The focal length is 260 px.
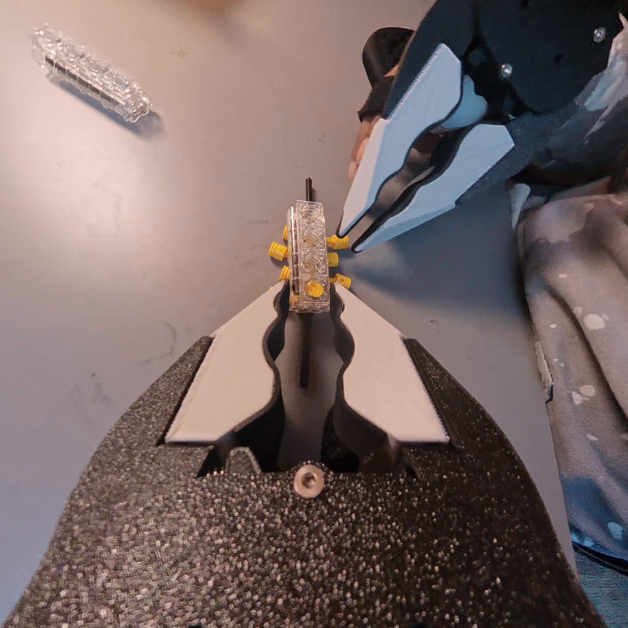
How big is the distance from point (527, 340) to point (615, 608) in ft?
3.35

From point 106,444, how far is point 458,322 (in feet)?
0.68

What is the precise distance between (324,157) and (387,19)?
262mm

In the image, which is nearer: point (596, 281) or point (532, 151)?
point (532, 151)

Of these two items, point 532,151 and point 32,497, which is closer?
point 32,497

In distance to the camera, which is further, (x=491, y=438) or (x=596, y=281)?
(x=596, y=281)

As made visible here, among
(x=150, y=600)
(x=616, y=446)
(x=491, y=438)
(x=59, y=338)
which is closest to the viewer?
(x=150, y=600)

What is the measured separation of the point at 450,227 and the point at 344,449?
0.646 feet

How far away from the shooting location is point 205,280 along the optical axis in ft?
0.52

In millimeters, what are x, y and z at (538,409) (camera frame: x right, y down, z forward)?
(160, 68, 187)

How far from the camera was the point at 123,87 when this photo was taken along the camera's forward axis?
16.8cm

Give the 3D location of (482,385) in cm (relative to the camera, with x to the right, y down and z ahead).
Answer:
(11.7, 4.9, 18.2)

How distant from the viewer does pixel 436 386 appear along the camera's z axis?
0.08m

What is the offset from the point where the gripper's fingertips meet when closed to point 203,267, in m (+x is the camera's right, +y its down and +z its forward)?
(-0.067, -0.014, 0.007)

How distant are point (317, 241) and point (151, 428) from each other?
0.401ft

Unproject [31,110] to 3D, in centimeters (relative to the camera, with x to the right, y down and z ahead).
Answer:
(-17.7, -12.7, 16.5)

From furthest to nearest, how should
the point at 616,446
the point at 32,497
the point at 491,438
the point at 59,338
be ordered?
the point at 616,446 → the point at 59,338 → the point at 32,497 → the point at 491,438

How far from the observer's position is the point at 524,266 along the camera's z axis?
0.743 ft

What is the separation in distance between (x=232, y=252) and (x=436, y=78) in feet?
0.47

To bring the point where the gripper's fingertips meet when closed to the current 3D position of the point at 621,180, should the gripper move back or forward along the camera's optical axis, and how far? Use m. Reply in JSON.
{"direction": "forward", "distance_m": 0.050}

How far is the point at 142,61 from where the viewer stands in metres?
0.20

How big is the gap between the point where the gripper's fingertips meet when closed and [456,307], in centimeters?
11.8

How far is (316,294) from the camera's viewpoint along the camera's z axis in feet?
0.47

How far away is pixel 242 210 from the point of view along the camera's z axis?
0.18 meters

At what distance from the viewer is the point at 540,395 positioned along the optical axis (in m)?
0.19

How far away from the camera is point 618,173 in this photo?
0.694 feet

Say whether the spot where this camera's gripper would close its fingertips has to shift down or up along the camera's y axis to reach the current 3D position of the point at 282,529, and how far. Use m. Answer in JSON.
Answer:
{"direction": "down", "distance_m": 0.052}
